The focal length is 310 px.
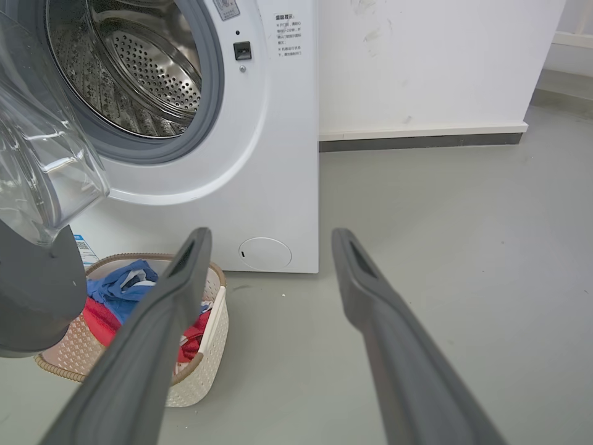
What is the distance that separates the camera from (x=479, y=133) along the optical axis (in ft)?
3.466

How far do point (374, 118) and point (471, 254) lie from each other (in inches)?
21.21

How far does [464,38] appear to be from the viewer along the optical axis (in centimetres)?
88.9

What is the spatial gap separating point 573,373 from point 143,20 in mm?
1149

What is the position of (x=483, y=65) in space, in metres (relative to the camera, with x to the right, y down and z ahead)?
(0.548, -0.464, 0.933)

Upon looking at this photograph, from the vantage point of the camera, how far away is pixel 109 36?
2.421 feet

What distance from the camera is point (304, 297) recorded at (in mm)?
680

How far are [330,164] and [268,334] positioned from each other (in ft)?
2.167

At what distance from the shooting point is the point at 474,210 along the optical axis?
2.832 ft

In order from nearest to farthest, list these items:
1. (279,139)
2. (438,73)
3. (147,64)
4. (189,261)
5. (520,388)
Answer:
(189,261)
(279,139)
(520,388)
(147,64)
(438,73)

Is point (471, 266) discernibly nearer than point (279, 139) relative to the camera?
No

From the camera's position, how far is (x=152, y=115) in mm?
830

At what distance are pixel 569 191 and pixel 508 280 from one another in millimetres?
422

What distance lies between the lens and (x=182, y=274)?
0.087 m

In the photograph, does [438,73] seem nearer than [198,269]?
No

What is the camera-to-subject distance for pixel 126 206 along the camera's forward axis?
1.893 ft

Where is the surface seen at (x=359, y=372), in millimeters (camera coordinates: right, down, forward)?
(110, 268, 556)

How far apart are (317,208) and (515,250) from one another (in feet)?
1.703

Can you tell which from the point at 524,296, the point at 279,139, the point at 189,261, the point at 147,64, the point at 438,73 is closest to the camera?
the point at 189,261

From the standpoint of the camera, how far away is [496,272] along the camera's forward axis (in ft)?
2.327

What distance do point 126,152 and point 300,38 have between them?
359 mm

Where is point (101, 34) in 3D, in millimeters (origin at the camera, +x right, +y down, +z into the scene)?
(-510, -494, 736)

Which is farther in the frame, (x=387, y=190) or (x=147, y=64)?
(x=387, y=190)
